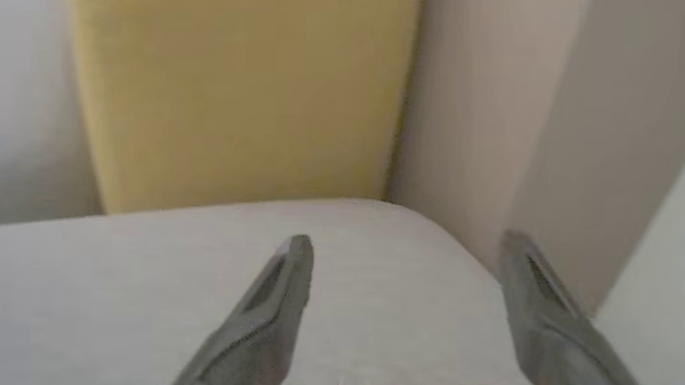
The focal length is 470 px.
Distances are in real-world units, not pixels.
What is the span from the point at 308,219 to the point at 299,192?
0.121 m

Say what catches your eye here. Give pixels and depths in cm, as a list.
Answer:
- yellow back cushion (236, 10): 39.9 cm
- pale wall panel (552, 38): 35.2 cm

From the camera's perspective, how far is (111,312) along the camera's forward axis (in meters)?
0.283

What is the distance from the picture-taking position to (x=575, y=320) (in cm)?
7.7

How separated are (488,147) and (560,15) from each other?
0.128 metres

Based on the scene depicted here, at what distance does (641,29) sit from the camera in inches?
14.04

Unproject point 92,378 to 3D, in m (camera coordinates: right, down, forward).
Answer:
(-0.123, 0.092, 0.243)

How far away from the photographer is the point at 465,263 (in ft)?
1.229

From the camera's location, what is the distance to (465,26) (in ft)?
1.427

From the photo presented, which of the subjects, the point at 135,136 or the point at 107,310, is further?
the point at 135,136

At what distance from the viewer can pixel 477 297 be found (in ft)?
1.110

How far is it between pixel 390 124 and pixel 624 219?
0.293m

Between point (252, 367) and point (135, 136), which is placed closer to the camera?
point (252, 367)

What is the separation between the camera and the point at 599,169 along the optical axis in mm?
436

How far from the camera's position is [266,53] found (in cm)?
42.6

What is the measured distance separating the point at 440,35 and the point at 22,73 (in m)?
0.503

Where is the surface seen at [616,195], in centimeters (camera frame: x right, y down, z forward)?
(29.4, 0.3, 47.6)

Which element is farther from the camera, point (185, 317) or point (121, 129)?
point (121, 129)
